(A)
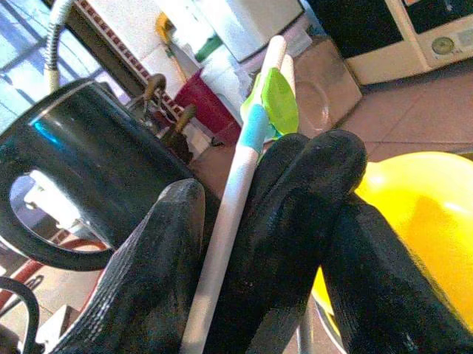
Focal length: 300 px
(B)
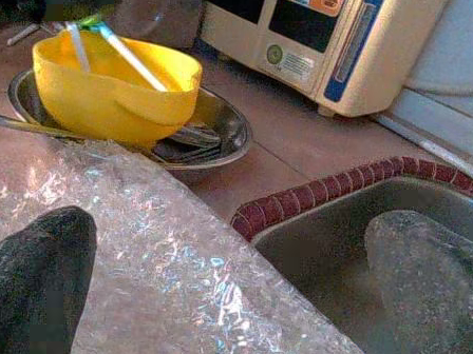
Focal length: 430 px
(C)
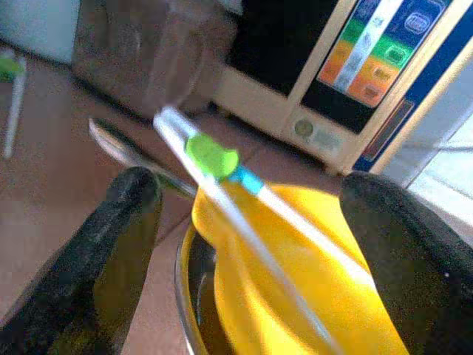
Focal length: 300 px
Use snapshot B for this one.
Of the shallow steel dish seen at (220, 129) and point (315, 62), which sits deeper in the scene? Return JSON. {"value": "point (315, 62)"}
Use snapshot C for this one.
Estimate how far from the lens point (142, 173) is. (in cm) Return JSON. {"value_cm": 9.1}
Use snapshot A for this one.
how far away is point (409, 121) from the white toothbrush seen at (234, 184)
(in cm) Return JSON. {"value_cm": 29.4}
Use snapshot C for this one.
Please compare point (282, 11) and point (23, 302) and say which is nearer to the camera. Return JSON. {"value": "point (23, 302)"}
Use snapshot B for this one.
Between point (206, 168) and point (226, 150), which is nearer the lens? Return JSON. {"value": "point (206, 168)"}
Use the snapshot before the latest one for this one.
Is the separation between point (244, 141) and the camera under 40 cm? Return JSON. {"value": true}
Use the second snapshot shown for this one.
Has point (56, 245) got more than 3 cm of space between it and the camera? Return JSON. {"value": true}
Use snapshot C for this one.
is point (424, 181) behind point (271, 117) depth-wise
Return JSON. {"value": true}
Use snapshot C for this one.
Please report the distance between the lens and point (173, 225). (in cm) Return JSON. {"value_cm": 18.7}
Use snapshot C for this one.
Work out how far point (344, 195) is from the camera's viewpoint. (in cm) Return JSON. {"value_cm": 10.2}
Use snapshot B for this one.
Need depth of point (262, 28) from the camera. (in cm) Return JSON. {"value_cm": 44.1}
